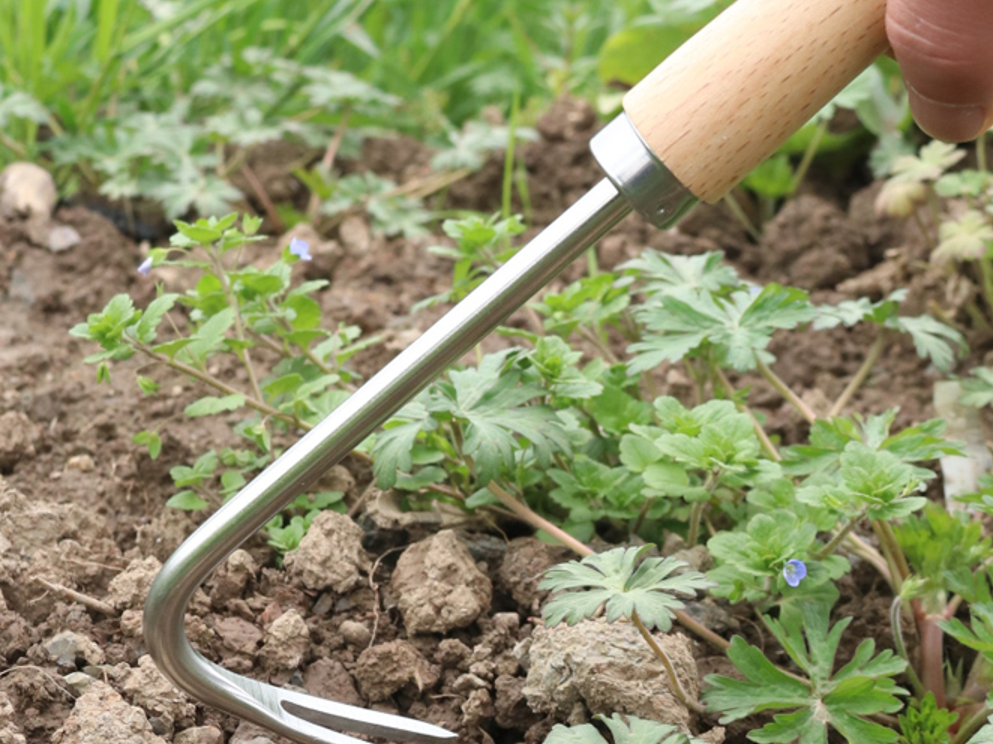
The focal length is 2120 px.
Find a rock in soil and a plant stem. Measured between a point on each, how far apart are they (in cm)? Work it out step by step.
Rock in soil: pixel (606, 672), depth ≈ 44.4 cm
Plant stem: pixel (590, 551), depth ≈ 46.2 cm
Difference across the image ≈ 2.3 cm
Depth difference = 46.2 - 44.4 = 1.8 cm
Distance = sqrt(difference across the image^2 + depth difference^2) = sqrt(2.3^2 + 1.8^2) = 2.9 cm
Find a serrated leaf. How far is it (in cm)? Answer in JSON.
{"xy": [809, 693], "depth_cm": 43.6}
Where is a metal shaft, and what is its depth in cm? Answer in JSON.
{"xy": [356, 428], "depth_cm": 41.7}
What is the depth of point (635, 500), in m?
0.49
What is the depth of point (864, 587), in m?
0.50
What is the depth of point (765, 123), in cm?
40.3
